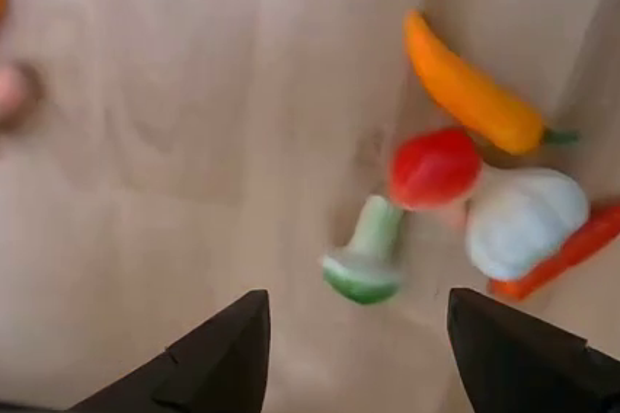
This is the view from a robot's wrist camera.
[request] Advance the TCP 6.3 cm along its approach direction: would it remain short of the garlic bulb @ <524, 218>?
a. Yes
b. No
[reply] b
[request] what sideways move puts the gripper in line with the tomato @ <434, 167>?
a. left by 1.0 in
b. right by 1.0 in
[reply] b
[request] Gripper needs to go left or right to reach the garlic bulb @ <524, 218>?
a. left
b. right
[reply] b
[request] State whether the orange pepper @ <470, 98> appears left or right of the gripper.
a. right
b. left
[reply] a
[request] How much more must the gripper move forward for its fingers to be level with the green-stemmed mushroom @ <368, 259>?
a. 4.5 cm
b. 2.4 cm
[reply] a
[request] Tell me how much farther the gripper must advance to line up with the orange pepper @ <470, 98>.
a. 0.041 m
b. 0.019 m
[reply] a
